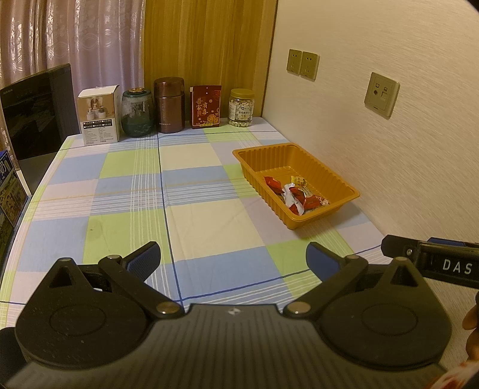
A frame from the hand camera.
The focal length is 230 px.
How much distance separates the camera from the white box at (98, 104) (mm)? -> Approx. 596 millimeters
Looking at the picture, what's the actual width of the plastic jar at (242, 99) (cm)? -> Approx. 9.6 centimeters
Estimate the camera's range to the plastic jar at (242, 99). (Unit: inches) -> Approx. 31.4 inches
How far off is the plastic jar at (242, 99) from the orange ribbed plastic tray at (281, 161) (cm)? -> Approx. 32.2 centimeters
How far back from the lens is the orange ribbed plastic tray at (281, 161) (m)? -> Approx. 0.639 meters
